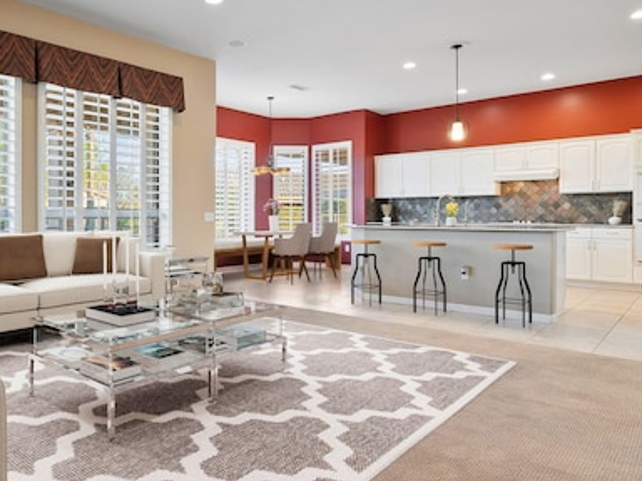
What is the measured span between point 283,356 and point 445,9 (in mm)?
3748

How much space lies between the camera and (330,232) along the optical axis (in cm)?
836

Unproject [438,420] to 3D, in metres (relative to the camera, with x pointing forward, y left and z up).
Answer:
(2.70, -0.58, -0.91)

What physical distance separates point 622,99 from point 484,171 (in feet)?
6.84

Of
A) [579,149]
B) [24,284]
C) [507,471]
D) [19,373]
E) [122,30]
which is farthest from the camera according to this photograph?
[579,149]

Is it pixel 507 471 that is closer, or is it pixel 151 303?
pixel 507 471

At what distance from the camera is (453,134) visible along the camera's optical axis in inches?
247

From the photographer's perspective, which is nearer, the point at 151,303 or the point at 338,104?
the point at 151,303

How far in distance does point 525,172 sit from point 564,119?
0.98m

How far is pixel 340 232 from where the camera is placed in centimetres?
981

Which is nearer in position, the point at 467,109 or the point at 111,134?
the point at 111,134

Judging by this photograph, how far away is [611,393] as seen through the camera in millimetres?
3256

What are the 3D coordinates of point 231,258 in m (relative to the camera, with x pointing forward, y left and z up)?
(9.05, 1.67, -0.31)

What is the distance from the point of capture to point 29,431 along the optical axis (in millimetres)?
2264

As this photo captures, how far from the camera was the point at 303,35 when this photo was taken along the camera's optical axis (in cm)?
562

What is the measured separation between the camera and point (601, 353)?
418 cm

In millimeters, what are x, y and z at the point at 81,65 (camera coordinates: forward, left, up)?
(4760, 2457, 1791)

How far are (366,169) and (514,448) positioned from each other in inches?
294

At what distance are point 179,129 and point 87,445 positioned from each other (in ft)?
14.6

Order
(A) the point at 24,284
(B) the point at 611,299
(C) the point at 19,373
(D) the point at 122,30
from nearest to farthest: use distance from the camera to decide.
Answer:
(C) the point at 19,373
(A) the point at 24,284
(D) the point at 122,30
(B) the point at 611,299

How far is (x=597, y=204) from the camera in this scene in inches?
320

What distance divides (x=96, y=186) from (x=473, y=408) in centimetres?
416

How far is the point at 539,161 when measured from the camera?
8.29 meters
